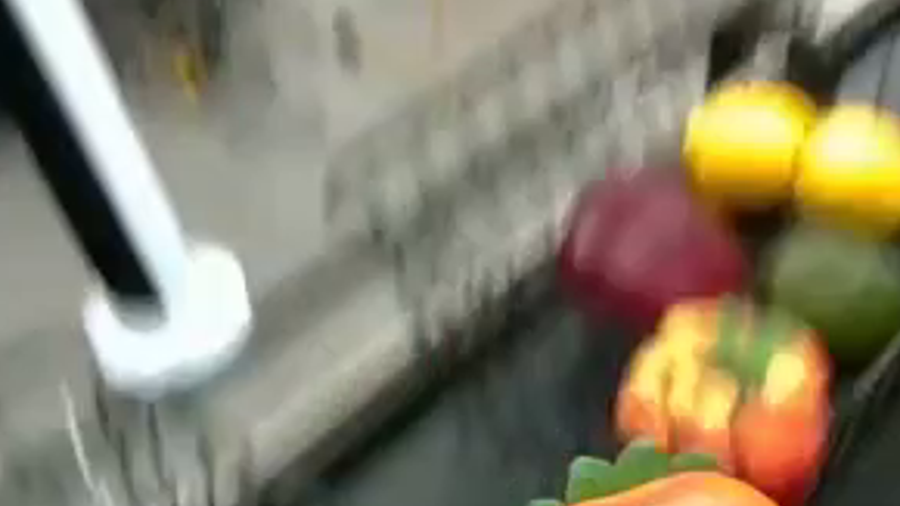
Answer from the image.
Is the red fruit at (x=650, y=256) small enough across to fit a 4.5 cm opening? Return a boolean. False
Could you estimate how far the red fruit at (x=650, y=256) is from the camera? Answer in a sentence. The distance between the lens and the red fruit at (x=650, y=256) is 0.431 m.
